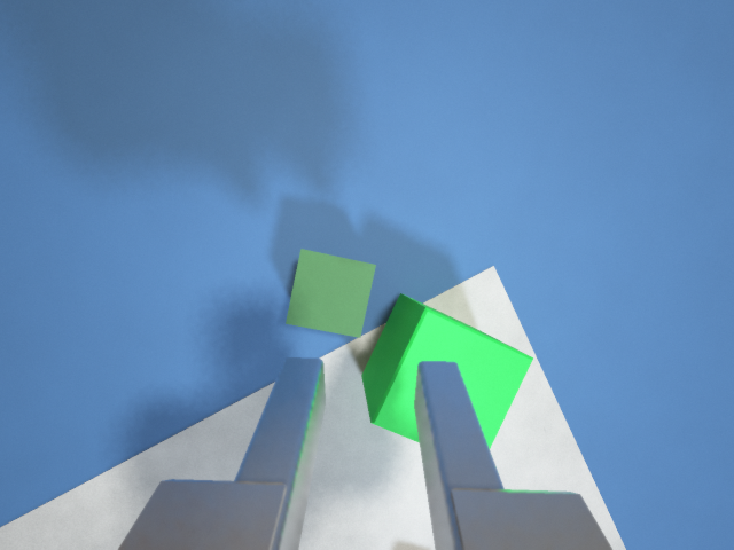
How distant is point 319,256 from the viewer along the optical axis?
13.0 cm

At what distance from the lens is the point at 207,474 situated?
0.163 metres

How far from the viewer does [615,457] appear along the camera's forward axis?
0.186 metres

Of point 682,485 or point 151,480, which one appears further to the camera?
point 682,485

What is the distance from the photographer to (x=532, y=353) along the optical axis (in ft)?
0.580

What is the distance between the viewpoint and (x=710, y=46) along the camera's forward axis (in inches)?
6.96

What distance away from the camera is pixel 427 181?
16.6 cm

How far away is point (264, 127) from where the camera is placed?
156 mm

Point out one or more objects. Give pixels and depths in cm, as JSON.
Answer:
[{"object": "block", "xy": [438, 340], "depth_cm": 11.9}, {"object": "cube", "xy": [330, 293], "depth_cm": 13.2}]

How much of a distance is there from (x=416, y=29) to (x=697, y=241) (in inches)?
8.07

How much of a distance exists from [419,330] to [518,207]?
0.338ft

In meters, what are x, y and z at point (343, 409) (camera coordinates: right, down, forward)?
(-0.013, 0.074, 0.168)

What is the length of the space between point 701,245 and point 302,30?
25.9 cm

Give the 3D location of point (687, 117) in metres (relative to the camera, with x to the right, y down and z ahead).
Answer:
(0.187, -0.092, 0.178)

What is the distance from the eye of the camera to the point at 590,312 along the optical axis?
179 mm

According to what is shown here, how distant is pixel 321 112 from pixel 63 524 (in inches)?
9.88
